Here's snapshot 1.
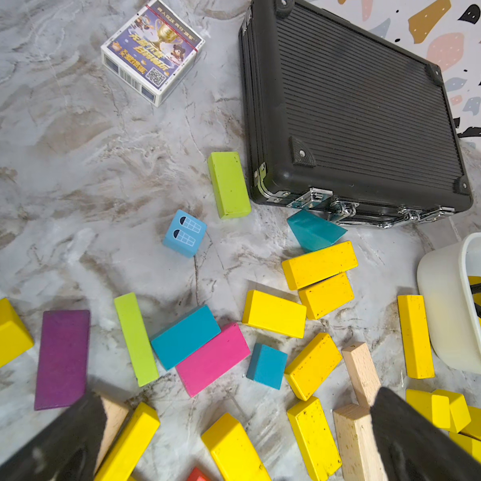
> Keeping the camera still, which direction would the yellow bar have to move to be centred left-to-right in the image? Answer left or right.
Left.
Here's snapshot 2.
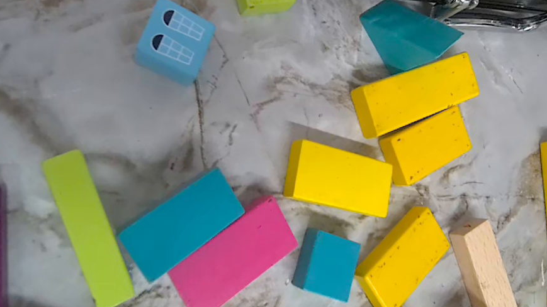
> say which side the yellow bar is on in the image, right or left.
Right.
